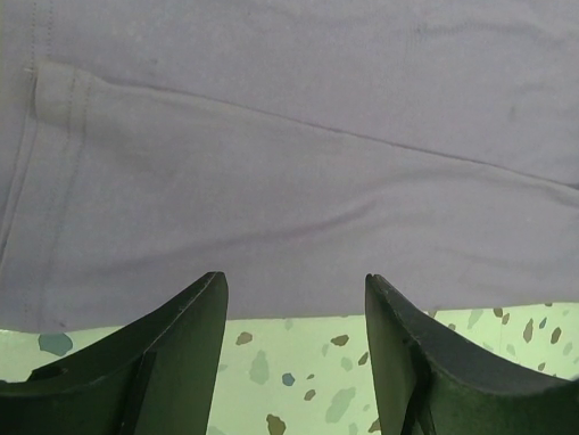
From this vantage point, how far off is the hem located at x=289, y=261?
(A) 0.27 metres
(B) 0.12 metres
A
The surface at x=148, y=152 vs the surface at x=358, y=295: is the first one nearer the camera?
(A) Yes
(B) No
A
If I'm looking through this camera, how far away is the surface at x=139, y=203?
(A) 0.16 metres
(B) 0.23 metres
B
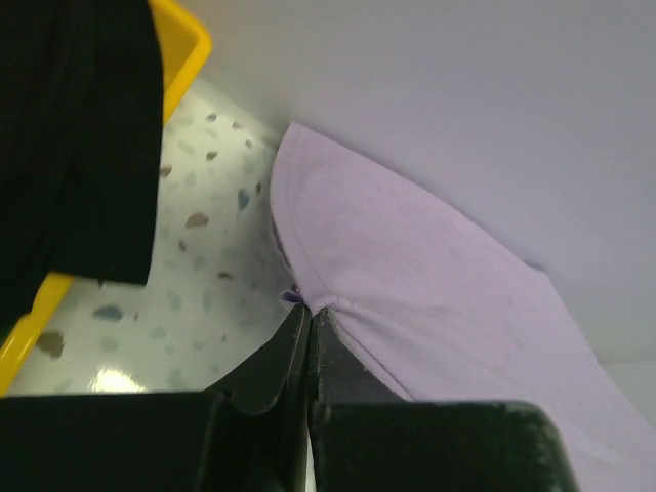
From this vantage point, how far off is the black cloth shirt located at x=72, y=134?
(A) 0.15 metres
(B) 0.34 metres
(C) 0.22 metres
C
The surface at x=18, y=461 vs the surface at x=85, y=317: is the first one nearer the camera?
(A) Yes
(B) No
A
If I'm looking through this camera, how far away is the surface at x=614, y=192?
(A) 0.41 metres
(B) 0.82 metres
A
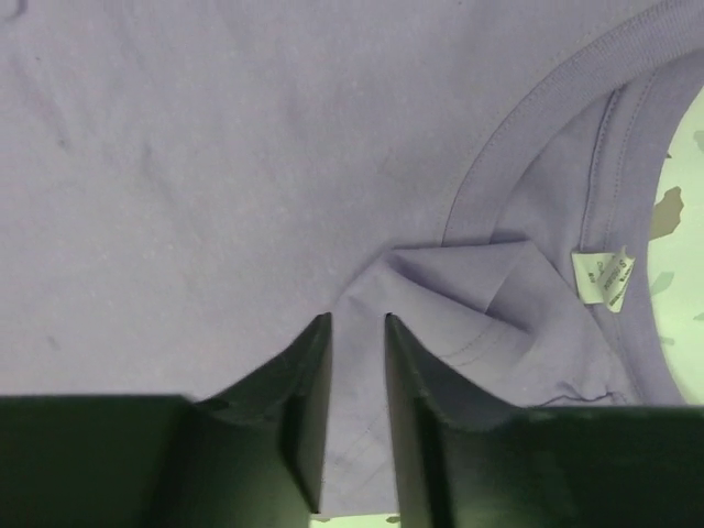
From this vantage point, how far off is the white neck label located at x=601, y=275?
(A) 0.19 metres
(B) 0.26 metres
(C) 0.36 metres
A
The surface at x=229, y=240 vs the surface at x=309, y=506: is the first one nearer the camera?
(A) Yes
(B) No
B
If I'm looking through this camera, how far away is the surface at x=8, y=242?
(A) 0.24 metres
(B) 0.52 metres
A
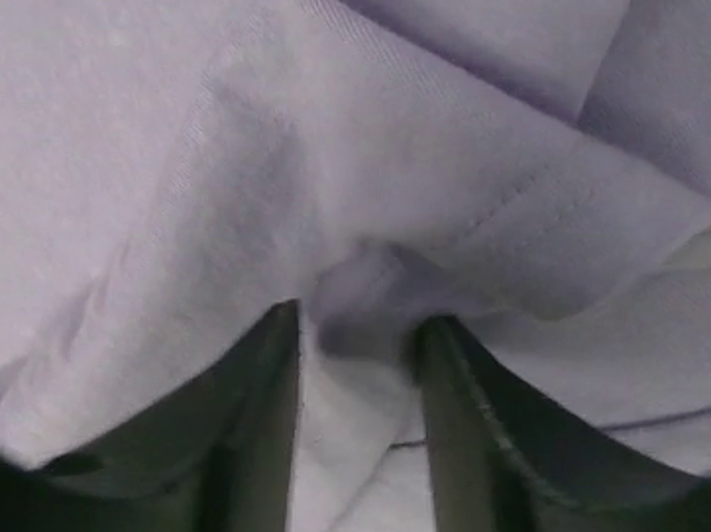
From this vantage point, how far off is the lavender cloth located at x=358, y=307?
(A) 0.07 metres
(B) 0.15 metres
B
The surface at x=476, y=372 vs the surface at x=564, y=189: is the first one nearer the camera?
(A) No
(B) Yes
B
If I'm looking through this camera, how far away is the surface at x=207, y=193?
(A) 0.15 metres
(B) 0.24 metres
A
